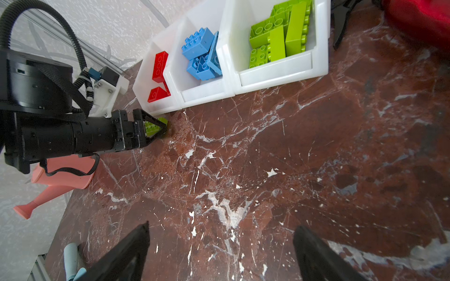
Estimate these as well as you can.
How far does the arm still need to advance before the fingertips are even with the lime green lego @ (277, 54), in cm? Digits only.
18.5
The lime green lego @ (277, 54) — left of the gripper or not? (Y/N)
N
